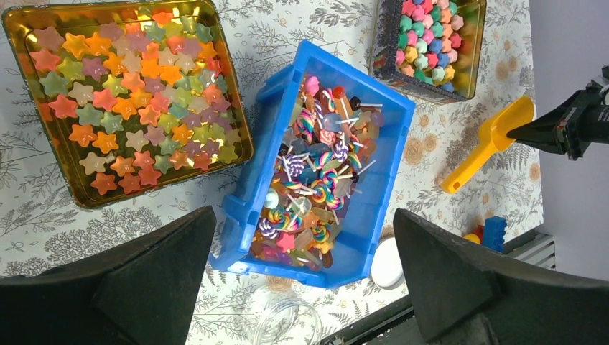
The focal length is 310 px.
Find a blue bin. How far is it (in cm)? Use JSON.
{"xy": [316, 62], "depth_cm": 30.0}
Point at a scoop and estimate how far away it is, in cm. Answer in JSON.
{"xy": [514, 116], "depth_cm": 53.6}
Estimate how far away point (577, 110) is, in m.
0.461
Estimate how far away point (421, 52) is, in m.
0.484
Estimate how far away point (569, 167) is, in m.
0.659
